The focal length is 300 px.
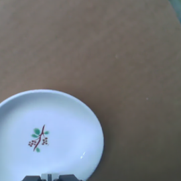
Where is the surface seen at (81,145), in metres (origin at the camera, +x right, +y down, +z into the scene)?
(-0.007, 0.044, 0.244)

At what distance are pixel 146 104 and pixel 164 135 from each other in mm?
38

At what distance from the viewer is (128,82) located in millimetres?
257

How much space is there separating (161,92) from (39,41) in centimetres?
11.4

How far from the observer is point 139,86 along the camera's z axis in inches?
10.28

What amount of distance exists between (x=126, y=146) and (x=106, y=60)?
0.086 meters

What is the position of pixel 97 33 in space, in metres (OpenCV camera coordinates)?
(0.005, -0.043, 0.235)

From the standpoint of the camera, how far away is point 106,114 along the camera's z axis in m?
0.264

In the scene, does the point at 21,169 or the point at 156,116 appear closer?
the point at 21,169

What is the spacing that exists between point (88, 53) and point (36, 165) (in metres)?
0.100

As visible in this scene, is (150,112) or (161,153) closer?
(150,112)

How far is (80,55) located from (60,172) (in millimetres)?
96

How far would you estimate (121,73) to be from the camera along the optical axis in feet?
0.829

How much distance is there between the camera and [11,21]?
21.7cm

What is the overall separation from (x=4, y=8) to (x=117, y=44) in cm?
9.0

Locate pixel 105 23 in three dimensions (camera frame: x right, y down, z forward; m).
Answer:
(0.011, -0.051, 0.234)

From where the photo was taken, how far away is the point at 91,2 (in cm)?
22.5

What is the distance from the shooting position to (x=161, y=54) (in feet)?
0.835

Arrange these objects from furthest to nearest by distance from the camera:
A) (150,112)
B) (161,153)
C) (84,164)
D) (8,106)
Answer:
(161,153), (150,112), (84,164), (8,106)

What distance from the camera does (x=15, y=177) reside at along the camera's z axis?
24.0 cm

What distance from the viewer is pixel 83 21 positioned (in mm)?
229

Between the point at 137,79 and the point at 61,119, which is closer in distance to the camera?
the point at 61,119

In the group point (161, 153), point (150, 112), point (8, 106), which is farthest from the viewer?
point (161, 153)
